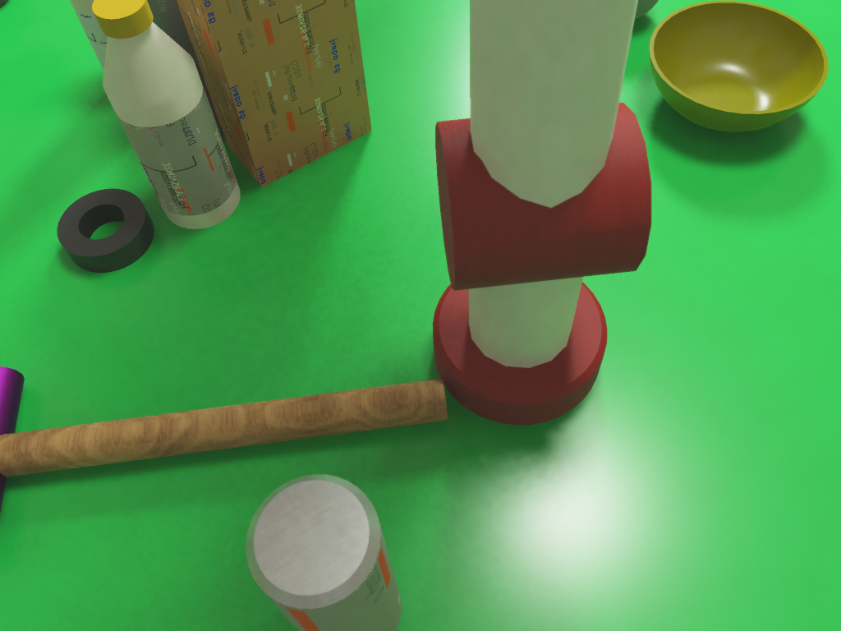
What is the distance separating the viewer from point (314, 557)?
0.29 meters

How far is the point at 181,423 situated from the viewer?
0.45m

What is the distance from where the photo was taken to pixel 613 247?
1.126 ft

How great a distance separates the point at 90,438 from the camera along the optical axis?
44.6 centimetres

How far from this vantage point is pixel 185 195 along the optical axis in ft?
1.74

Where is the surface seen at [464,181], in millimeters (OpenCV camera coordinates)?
(19, -57, 329)

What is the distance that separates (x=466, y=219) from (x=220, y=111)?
0.30 m

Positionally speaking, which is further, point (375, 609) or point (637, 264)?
point (637, 264)

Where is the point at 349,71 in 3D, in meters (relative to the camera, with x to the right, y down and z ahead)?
(-0.051, -0.173, 0.549)

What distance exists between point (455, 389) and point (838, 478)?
224 millimetres

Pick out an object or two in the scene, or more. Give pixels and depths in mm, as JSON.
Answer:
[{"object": "bowl", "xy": [736, 64], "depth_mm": 618}, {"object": "can", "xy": [323, 557], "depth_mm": 294}]

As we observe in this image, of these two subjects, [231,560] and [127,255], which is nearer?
[231,560]

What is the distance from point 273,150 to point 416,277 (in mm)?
143

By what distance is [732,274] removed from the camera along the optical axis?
20.38 inches

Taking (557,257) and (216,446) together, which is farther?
(216,446)

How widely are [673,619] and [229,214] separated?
0.39 meters

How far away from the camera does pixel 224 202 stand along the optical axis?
21.79 inches

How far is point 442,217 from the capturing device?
39.6 centimetres
